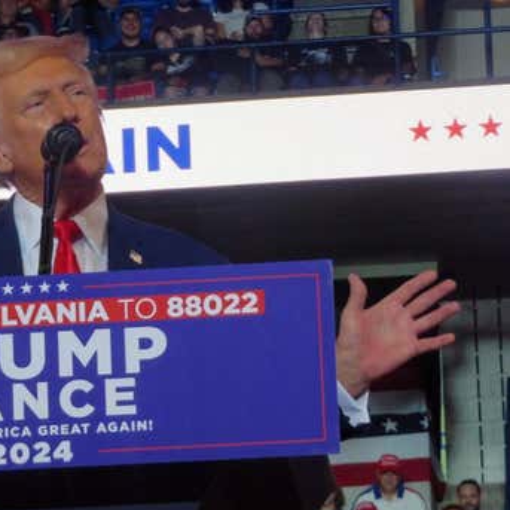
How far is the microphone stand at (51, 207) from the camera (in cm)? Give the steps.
Edge pixels: (55, 155), (42, 274)
Physical span ≈ 20.5 cm
Apparent span = √((55 − 42)² + (274 − 155)²) = 120 px
Focal length ≈ 2010 px
Distance = focal length × physical span / apparent span = 2010 × 20.5 / 120 = 343.4 cm
